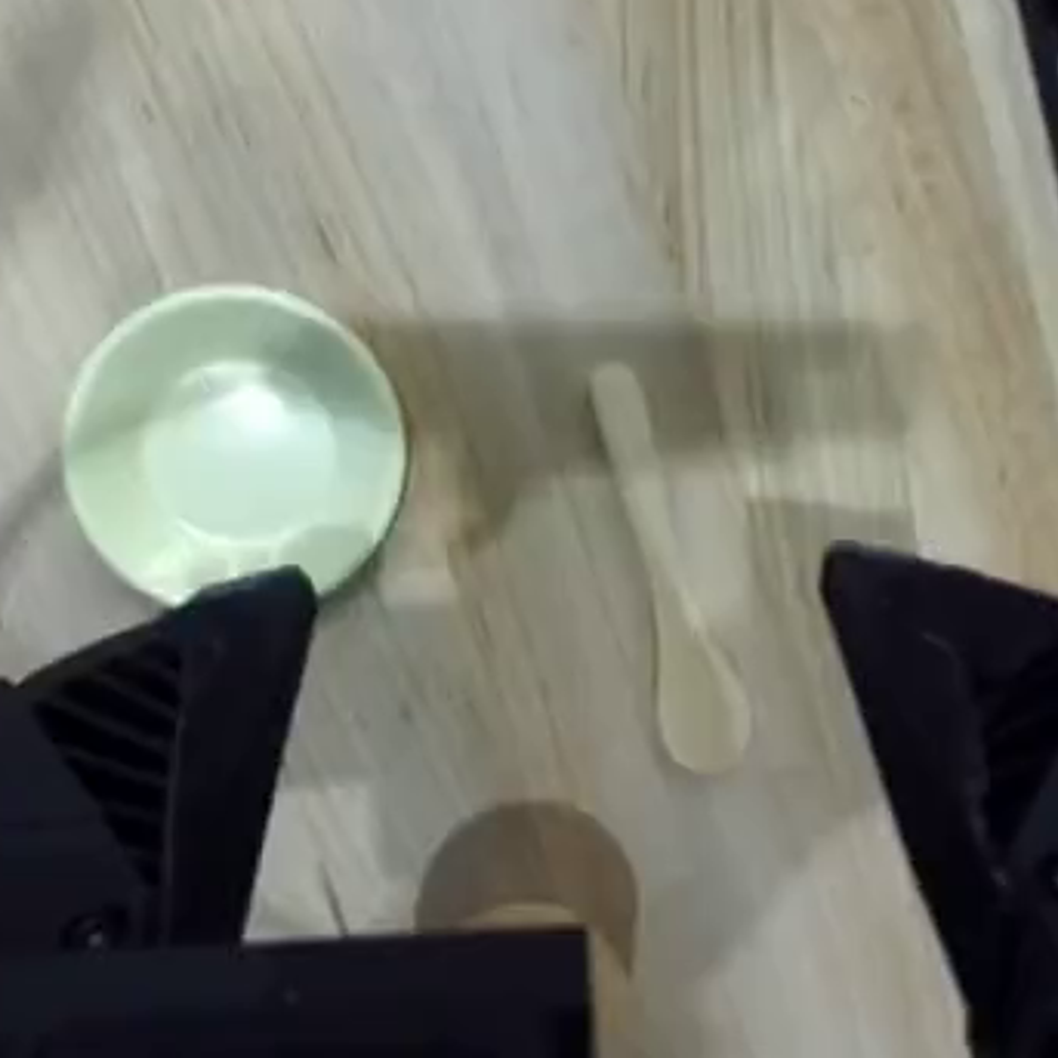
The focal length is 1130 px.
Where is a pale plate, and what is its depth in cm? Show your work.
Position in the image: (232, 448)
Edges: (61, 455), (403, 429)
Span in pixels = √((403 − 61)² + (455 − 429)²) = 343 px
Actual span ≈ 8.0 cm
Distance from the camera = focal length × actual span ÷ span in pixels = 1130 × 8.0 ÷ 343 = 26.4 cm
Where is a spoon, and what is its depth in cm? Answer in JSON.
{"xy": [667, 603], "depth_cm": 29.8}
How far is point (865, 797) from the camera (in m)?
0.31
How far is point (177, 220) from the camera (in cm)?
27.4
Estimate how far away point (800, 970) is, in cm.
31.4
